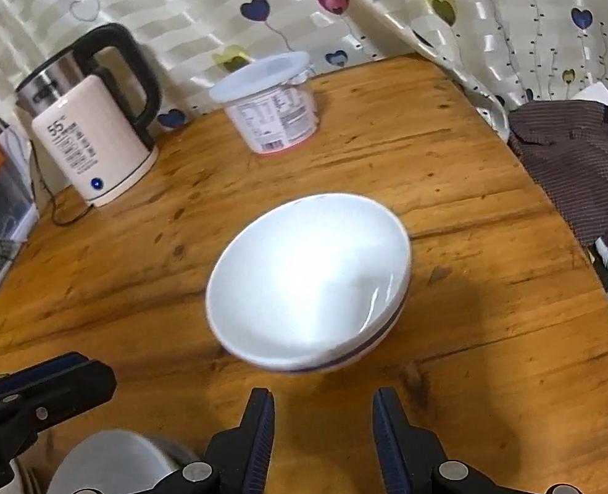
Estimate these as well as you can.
Q1. depth of the metal dish @ (105, 468)
Give it in inches.
A1. 5.8

Q2. Would you say the surface at (185, 7) is behind the surface at (574, 433), depth-wise, from the camera's view?
A2. Yes

Q3. What's the distance to the surface at (379, 486) from the camera position? Give it in inches.
A3. 6.2

Q4. Report the depth value at the surface at (440, 27). Give it in inches.
A4. 21.1

Q5. Next: the surface at (272, 313) or the surface at (171, 329), which is closer to the camera?
A5. surface at (272, 313)

Q6. The surface at (440, 27) from the metal dish @ (105, 468), distance? Give it in inches.
A6. 27.6

